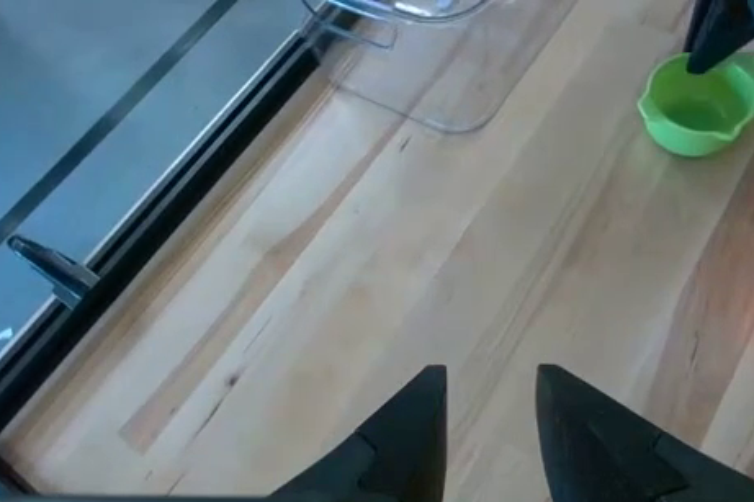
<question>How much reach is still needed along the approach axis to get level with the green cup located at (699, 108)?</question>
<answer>The fingertips would come level with the green cup after a forward move of 10.7 inches.</answer>
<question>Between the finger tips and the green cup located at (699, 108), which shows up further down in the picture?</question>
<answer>In the picture, the finger tips appear further down.</answer>
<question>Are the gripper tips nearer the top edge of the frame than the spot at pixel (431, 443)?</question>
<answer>Yes.</answer>
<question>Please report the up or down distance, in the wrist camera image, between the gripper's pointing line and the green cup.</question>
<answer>Seen from the wrist camera, the green cup sits off the gripper axis vertically, at 2.2 inches up.</answer>
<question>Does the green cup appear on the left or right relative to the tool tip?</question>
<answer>In this image, the green cup sits on the gripper's right.</answer>
